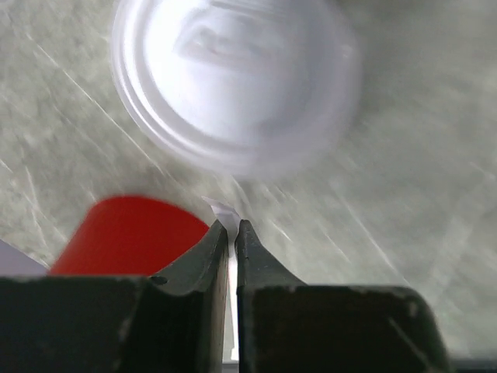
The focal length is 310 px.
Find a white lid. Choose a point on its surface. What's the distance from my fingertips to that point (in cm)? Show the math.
Where the fingertips would meet: pixel (235, 224), depth ≈ 14.9 cm
White lid: pixel (242, 85), depth ≈ 13.3 cm
Ahead = object depth - fingertip depth = 13.3 - 14.9 = -1.6 cm
Right of the fingertips ≈ 0.4 cm
Down from the fingertips ≈ -6.3 cm
Total distance = sqrt(ahead^2 + right^2 + down^2) = sqrt((-1.6)^2 + 0.4^2 + (-6.3)^2) = 6.5 cm
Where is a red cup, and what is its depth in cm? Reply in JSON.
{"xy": [130, 235], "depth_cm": 17.6}
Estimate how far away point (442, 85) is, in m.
0.122
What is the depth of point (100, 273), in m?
0.156
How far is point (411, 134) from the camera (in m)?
0.139
